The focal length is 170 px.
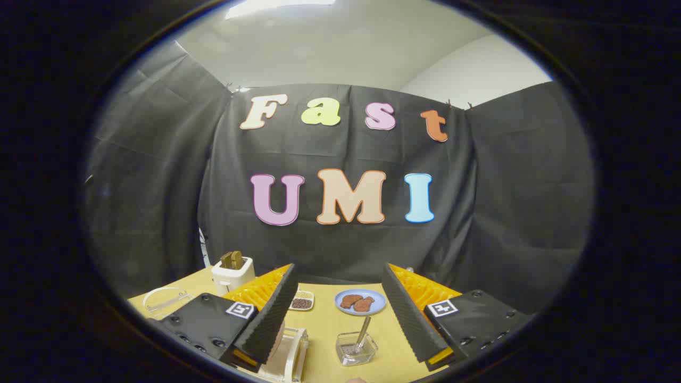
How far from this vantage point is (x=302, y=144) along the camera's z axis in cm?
92.5

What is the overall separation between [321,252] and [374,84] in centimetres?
271.9

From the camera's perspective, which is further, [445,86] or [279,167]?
[445,86]

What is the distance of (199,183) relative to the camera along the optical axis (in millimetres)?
841

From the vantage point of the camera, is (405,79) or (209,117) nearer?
(209,117)

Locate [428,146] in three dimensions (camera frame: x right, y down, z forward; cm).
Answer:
(53.9, -37.7, 96.8)

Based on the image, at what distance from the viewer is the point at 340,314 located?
49.6 centimetres

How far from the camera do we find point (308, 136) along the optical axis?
933 millimetres

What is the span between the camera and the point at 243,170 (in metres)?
0.89

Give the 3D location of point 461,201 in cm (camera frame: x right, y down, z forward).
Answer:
(73.7, 2.5, 91.8)

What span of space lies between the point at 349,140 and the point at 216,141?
0.89 m

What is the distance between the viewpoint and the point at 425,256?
2.790ft

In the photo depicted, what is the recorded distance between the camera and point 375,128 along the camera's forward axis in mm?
959

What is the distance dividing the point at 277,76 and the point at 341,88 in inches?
58.78

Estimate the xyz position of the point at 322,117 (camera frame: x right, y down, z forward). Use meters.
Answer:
(-0.132, -0.570, 0.965)

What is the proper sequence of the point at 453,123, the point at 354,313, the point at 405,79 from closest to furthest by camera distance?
the point at 354,313
the point at 453,123
the point at 405,79

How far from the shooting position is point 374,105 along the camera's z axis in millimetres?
997

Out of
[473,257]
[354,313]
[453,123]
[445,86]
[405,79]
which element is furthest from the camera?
[405,79]

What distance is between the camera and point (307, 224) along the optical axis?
2.876ft

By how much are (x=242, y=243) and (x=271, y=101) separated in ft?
3.52

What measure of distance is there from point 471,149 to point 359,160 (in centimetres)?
81.6

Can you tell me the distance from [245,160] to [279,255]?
26.03 inches
